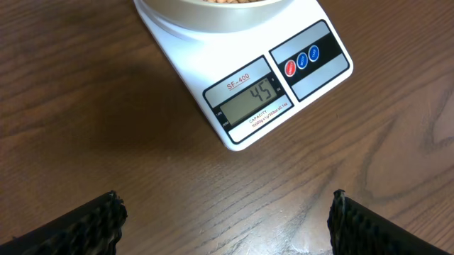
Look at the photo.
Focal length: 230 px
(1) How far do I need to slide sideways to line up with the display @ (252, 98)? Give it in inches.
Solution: right by 0.9 in
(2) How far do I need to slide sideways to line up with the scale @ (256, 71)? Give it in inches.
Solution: right by 1.0 in
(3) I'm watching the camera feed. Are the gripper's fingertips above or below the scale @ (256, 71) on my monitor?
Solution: below
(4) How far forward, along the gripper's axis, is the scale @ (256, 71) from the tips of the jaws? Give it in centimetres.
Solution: 13.8 cm
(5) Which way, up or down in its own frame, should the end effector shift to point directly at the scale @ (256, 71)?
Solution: up
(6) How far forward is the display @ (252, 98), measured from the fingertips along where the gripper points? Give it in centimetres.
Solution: 12.6 cm
